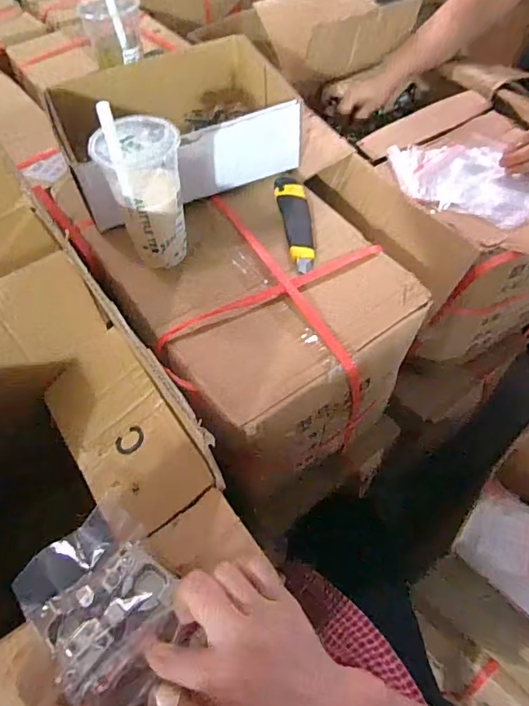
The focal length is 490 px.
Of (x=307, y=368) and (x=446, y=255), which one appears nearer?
(x=307, y=368)

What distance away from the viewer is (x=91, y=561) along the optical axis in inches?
16.07

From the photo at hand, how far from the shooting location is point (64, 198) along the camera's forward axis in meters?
0.698

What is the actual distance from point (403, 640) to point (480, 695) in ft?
0.471

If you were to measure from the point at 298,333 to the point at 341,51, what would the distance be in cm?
54.5

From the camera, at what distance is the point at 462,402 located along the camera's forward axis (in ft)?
2.909

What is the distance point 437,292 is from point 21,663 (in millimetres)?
578

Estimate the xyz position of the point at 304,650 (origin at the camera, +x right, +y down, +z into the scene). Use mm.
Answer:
(25, 191, 313)

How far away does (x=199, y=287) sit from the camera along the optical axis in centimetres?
59.6

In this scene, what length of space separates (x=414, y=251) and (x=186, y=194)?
312 mm

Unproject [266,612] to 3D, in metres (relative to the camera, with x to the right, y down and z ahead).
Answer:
(0.001, 0.167, 0.314)

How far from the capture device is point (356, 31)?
0.787 metres

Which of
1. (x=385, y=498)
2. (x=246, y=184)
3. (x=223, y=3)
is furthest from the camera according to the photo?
(x=223, y=3)

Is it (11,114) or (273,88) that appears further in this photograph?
(11,114)

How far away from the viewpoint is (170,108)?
0.783 m

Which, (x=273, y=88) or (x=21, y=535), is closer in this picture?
(x=21, y=535)

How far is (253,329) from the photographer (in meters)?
0.556

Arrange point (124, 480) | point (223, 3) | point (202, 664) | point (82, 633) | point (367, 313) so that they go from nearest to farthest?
point (202, 664) < point (82, 633) < point (124, 480) < point (367, 313) < point (223, 3)

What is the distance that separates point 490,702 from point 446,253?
2.242 feet

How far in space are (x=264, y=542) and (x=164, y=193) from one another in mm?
501

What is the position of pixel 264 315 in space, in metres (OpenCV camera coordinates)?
(0.000, -0.044, 0.570)

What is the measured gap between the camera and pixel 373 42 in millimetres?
834

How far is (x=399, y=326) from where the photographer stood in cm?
55.8
